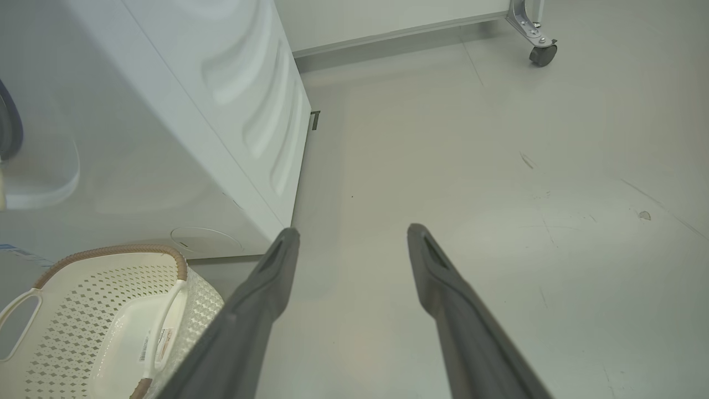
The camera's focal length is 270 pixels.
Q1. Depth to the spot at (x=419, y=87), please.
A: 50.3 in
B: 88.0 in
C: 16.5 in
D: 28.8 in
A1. D: 28.8 in

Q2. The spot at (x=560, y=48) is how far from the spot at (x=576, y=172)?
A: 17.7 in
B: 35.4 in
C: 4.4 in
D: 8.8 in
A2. A: 17.7 in

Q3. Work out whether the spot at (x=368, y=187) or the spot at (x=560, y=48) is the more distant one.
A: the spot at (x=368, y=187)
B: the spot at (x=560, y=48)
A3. B: the spot at (x=560, y=48)

